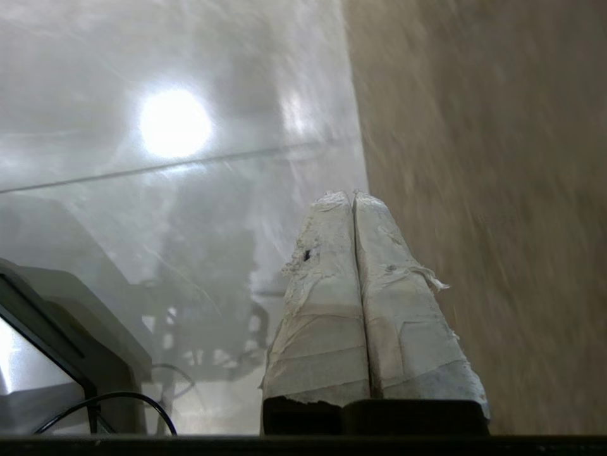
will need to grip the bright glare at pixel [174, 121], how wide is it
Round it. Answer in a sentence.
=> From the image, the width of the bright glare at pixel [174, 121] is estimated at 0.10m.
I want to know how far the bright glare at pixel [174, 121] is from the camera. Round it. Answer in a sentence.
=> Seen from the camera, the bright glare at pixel [174, 121] lies at a depth of 0.60m.
